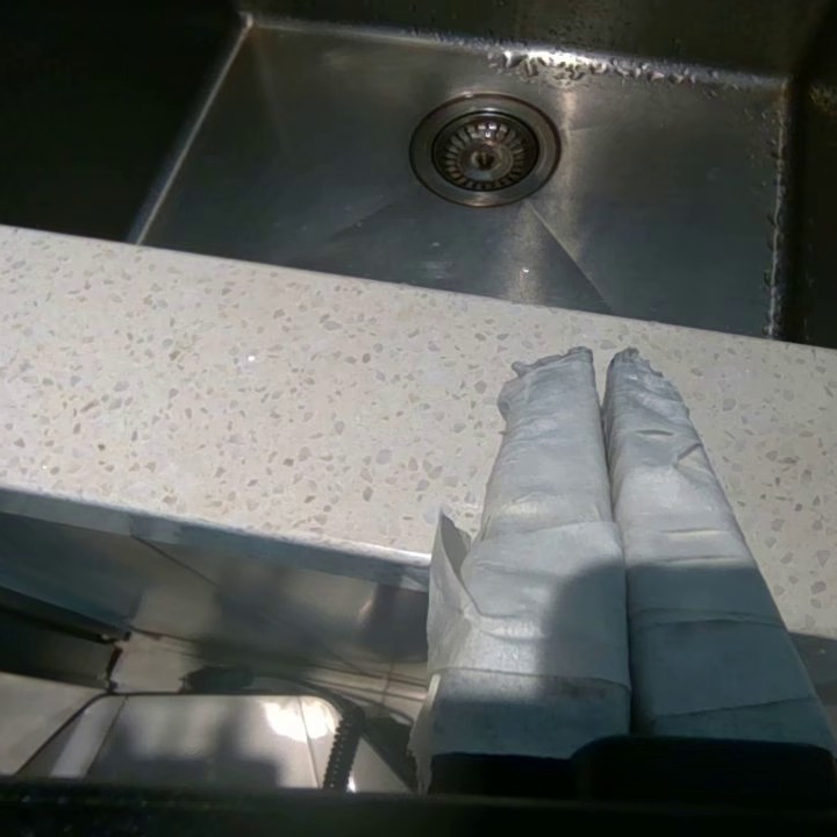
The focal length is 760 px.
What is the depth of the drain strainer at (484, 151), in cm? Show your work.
Real size ≈ 11.7 cm
Opposite edges: (410, 151), (557, 151)
Size in the image = 557 − 410 = 147 px
Distance = focal length × real size / size in the image = 760 × 11.7 / 147 = 60.5 cm
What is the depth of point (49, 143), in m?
0.468
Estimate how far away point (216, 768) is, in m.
0.777
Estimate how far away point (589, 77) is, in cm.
63.1
